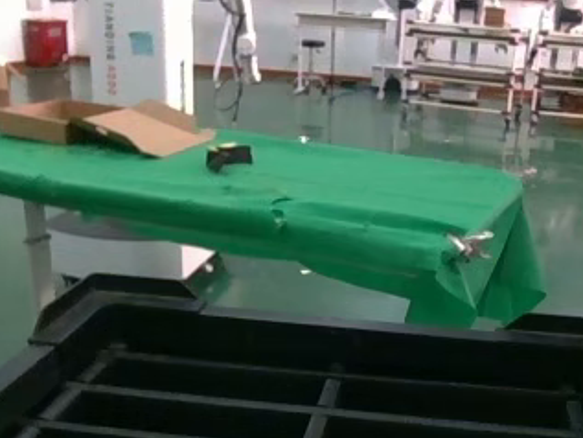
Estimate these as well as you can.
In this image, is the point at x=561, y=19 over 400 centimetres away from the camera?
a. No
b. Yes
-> b.
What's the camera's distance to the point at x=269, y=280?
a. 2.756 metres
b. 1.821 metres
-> a.
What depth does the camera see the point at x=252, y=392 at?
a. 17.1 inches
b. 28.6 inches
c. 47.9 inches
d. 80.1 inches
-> a.
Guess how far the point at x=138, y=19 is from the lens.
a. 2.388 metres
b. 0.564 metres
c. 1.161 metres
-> a.
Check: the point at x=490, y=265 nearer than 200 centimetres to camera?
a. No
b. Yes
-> b.
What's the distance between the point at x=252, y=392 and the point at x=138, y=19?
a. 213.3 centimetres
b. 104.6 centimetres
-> a.
